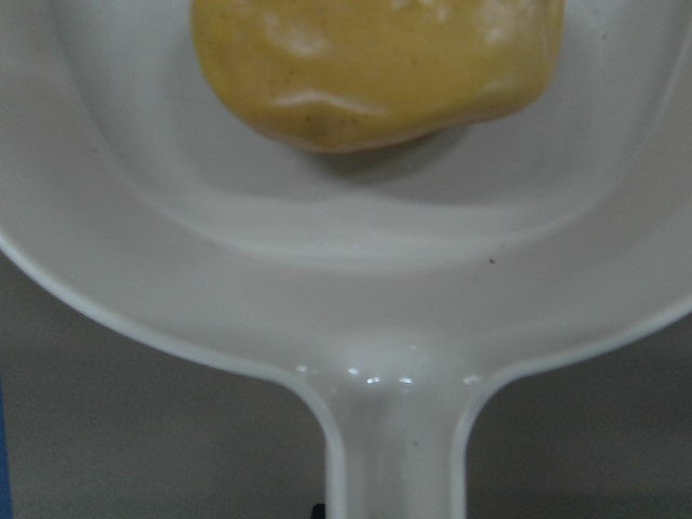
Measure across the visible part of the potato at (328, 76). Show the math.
Actual size ≈ 8.8 cm
Edges: (205, 76), (551, 76)
Size in the image = 551 - 205 = 346 px
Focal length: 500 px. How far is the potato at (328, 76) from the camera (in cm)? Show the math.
Depth = focal length × actual size / size in the image = 500 × 8.8 / 346 = 12.7 cm
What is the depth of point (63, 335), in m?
0.176
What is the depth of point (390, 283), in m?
0.168
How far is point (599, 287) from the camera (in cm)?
14.0
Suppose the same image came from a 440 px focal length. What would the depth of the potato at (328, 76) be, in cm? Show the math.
Depth = focal length × actual size / size in the image = 440 × 8.8 / 346 = 11.2 cm
